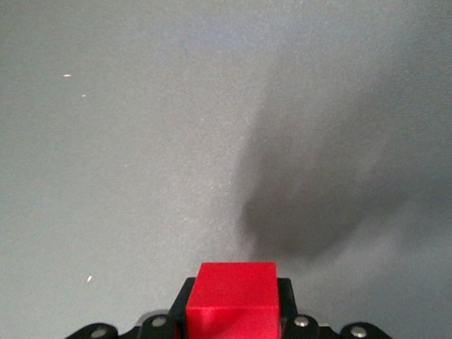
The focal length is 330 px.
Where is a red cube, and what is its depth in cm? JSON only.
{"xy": [232, 311], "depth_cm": 12.0}
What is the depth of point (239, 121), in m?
0.163
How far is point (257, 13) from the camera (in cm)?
14.6
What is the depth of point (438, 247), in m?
0.164
